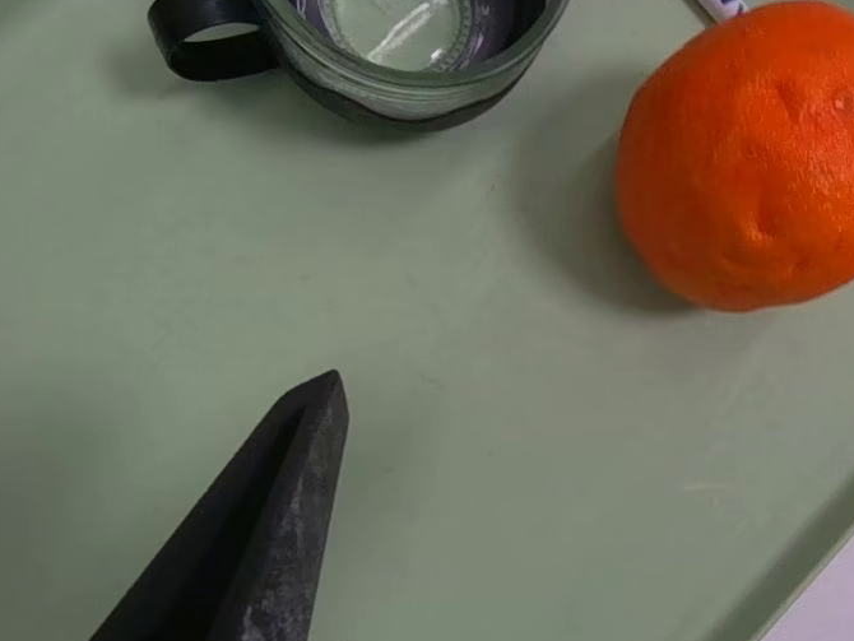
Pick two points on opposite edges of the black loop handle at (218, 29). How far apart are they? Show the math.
True size ≈ 2.4 cm
Edge pixels: (161, 50), (259, 14)
Size in the image = √((259 - 161)² + (50 - 14)²) = 104 px
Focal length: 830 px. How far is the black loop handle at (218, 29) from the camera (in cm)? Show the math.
Distance = focal length · true size / size in the image = 830 · 2.4 / 104 = 19.2 cm
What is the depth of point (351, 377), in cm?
22.8
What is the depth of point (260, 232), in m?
0.222
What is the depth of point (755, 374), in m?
0.256
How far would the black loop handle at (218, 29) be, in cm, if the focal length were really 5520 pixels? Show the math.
Distance = focal length · true size / size in the image = 5520 · 2.4 / 104 = 127.4 cm
